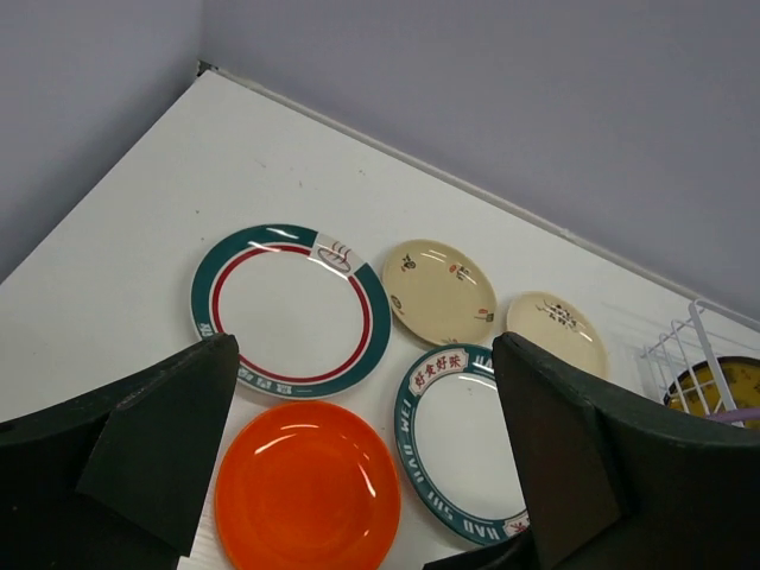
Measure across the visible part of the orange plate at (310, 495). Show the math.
True size ≈ 14.7 cm
Edge pixels: (216, 485), (398, 485)
Apparent size = 398 − 216 = 182 px
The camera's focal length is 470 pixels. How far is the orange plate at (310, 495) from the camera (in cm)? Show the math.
Depth = focal length × true size / apparent size = 470 × 14.7 / 182 = 38.0 cm
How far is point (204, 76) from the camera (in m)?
0.613
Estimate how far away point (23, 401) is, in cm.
33.4
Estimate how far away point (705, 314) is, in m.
0.769
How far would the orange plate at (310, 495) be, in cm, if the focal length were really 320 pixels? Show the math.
Depth = focal length × true size / apparent size = 320 × 14.7 / 182 = 25.8 cm
